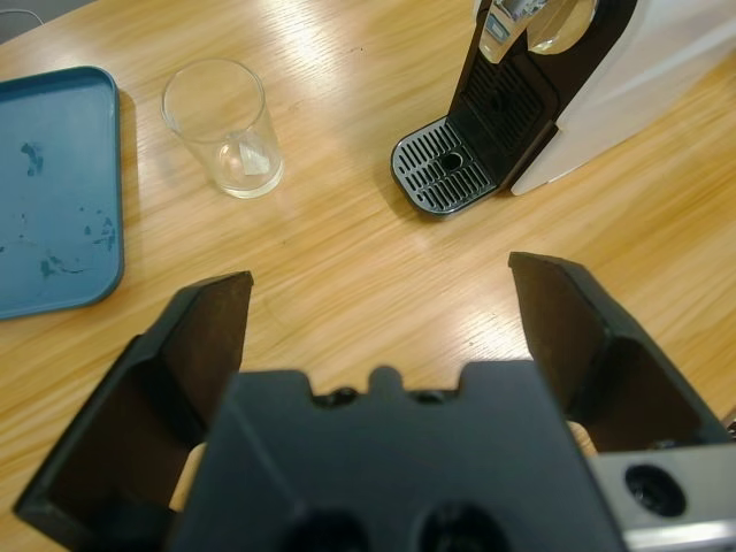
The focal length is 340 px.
- Say which is more distant from the camera: the blue tray located at <60, 117> or the white coffee machine located at <566, 77>.
(a) the blue tray
(b) the white coffee machine
- a
- What's the actual width across the drip tray located at <438, 171>?
(a) 0.040 m
(b) 0.072 m
- b
- What is the distance between the camera and the drip tray located at <438, 171>?
(a) 0.836 m
(b) 0.503 m
(c) 1.388 m
(d) 0.303 m
- d
